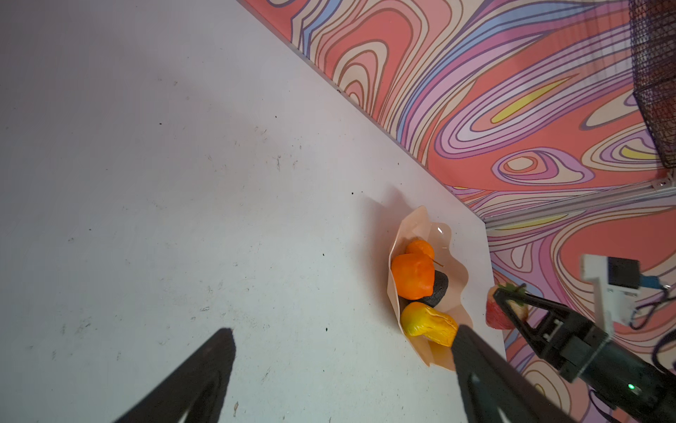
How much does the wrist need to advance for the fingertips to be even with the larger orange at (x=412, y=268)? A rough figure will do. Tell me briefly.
24 centimetres forward.
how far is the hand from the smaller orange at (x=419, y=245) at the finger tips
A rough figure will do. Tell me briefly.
That's about 38 centimetres.
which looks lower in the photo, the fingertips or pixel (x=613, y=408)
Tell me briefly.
In the photo, pixel (x=613, y=408) appears lower than the fingertips.
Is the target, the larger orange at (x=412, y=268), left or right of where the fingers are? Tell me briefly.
Looks like right.
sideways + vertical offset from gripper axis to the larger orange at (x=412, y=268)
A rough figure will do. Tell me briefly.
Move the gripper 12 centimetres right and 16 centimetres down.
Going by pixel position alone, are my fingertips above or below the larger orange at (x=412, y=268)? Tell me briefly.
The fingertips appear below the larger orange at (x=412, y=268) in the picture.
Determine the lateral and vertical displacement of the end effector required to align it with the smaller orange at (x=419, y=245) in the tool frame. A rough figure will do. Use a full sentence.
It's 15 centimetres right and 17 centimetres down in the gripper's frame.
